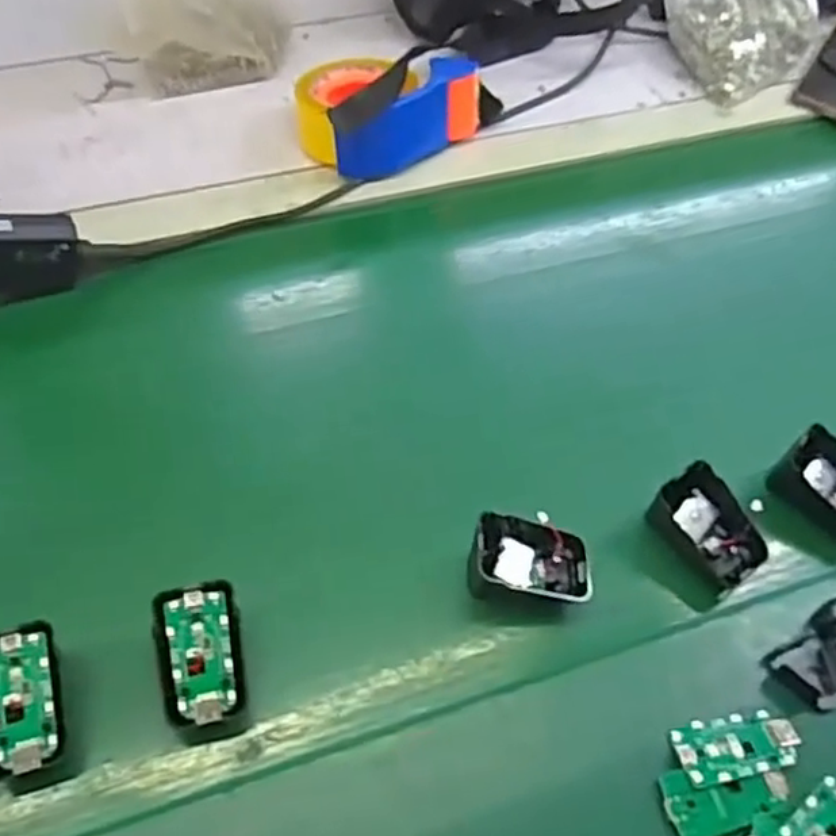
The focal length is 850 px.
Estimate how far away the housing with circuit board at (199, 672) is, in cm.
44.7
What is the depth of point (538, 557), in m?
0.47
